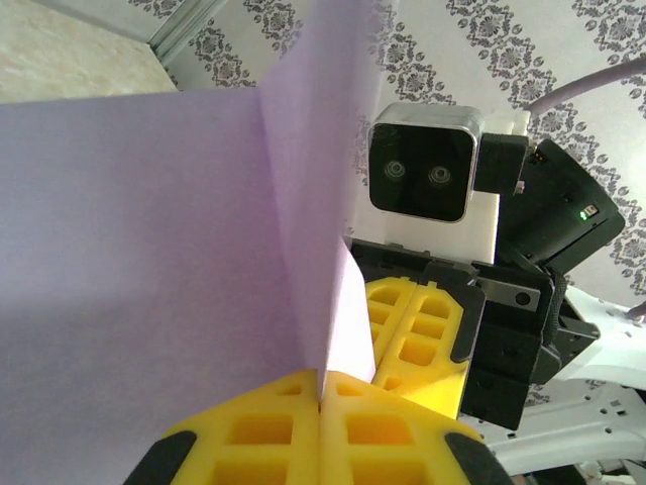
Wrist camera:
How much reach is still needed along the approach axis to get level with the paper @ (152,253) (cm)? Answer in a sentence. The approach depth from the fingertips to the paper @ (152,253) is about 9.4 cm.
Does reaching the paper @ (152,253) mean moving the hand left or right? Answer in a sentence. In this image, the paper @ (152,253) sits on the gripper's left.
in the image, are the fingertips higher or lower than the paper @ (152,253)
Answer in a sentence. In the image, the fingertips appear lower than the paper @ (152,253).
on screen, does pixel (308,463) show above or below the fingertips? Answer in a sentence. In the photo, pixel (308,463) is below the fingertips.
